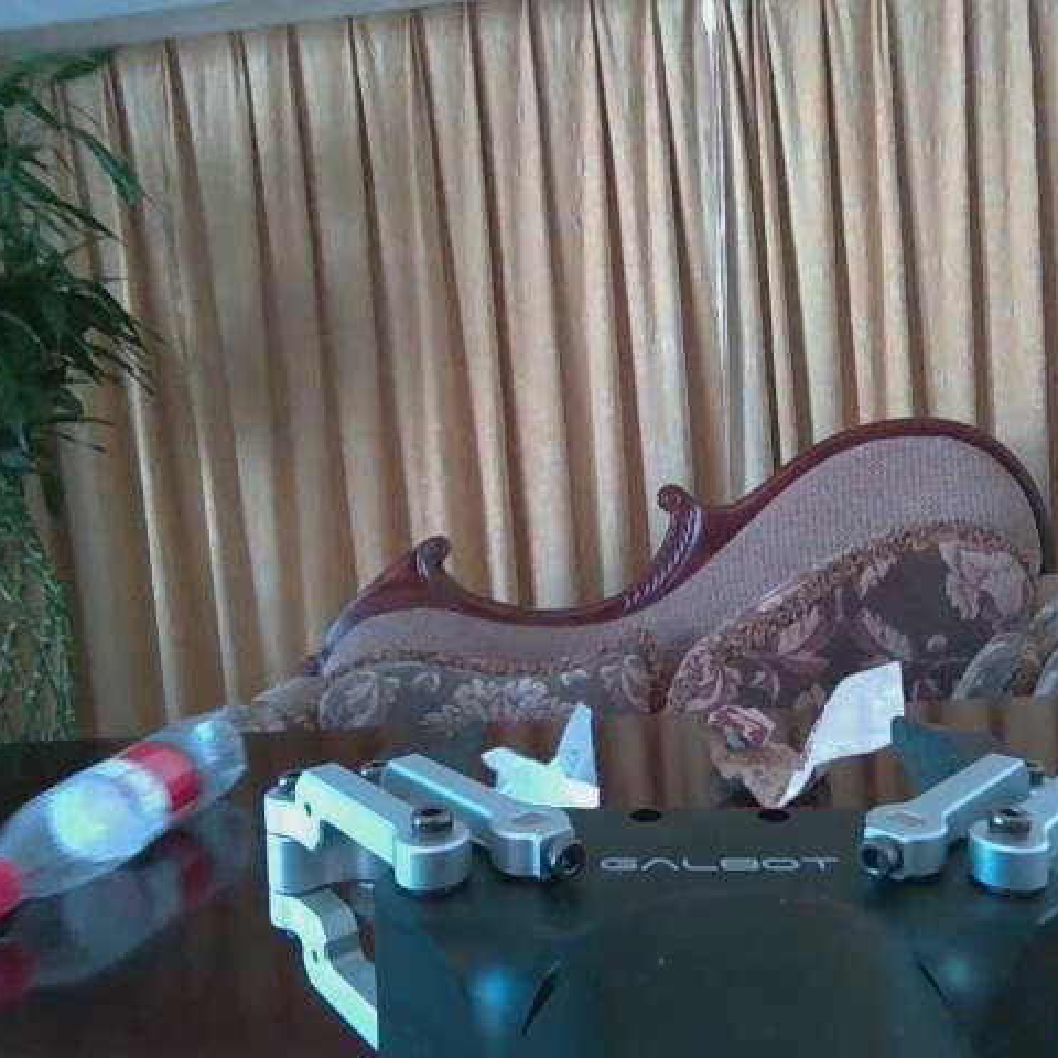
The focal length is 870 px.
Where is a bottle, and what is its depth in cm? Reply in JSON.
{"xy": [95, 814], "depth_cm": 51.3}
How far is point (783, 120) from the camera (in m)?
2.38
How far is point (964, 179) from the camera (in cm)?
236.2
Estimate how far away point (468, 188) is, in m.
2.44
